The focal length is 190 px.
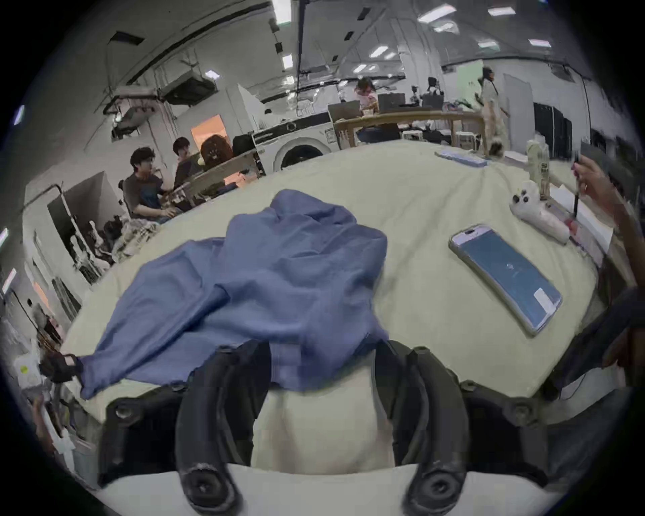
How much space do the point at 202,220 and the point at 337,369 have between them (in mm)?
668

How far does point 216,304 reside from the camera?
186mm

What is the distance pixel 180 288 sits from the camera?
25.6 cm

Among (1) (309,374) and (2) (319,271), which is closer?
(1) (309,374)

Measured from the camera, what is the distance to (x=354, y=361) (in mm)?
134

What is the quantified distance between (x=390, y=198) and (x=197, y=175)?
155.3cm

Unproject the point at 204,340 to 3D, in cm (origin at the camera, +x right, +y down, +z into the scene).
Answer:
(-12.0, 8.4, 15.9)

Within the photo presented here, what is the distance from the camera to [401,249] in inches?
8.44

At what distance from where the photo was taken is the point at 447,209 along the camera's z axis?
25.2 centimetres

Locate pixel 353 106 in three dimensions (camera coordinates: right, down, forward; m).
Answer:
(0.280, -1.383, 1.368)

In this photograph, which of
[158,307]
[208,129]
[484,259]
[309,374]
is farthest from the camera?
[208,129]

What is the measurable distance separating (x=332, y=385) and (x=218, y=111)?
6.899 metres

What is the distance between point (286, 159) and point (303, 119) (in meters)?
0.330

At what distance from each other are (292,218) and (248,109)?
6.703 meters

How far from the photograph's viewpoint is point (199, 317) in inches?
7.04

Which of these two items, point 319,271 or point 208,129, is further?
point 208,129

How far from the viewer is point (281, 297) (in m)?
0.166

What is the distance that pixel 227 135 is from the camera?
4678mm

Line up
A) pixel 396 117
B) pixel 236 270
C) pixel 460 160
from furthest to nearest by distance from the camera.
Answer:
pixel 396 117 → pixel 460 160 → pixel 236 270

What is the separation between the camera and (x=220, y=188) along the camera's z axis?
1.845 metres

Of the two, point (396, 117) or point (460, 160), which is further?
point (396, 117)

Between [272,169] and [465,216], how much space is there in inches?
53.85

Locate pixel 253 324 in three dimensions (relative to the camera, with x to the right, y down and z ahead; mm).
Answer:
(-60, 58, 152)
